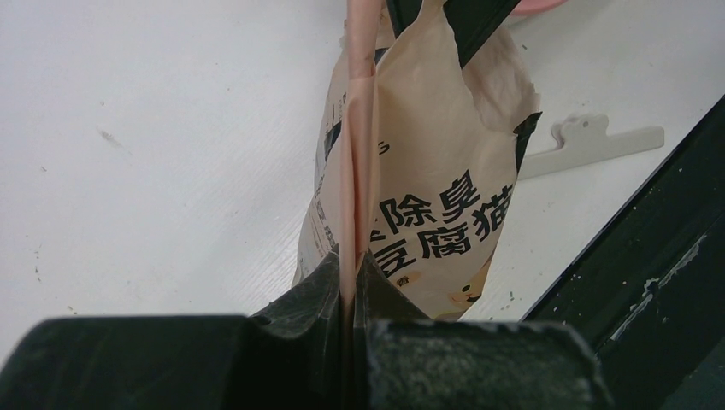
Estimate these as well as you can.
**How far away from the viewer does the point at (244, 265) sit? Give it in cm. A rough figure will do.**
36 cm

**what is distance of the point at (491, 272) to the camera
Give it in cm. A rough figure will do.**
35 cm

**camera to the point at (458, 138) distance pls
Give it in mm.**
152 mm

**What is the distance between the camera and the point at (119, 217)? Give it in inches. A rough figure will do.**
15 in

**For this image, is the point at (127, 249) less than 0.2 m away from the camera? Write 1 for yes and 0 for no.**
0

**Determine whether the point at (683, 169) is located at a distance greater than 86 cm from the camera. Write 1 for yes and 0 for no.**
0

